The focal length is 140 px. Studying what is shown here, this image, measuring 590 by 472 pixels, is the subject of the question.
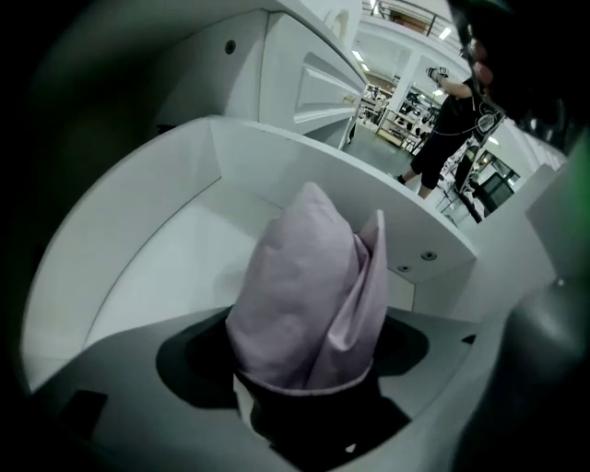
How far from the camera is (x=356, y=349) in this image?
0.062m

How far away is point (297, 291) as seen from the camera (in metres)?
0.074

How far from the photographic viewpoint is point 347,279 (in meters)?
0.077

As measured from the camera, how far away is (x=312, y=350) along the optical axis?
0.073 metres

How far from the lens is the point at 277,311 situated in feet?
0.246

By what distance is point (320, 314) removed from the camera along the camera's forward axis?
0.075 meters

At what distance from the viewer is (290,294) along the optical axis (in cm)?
7.4
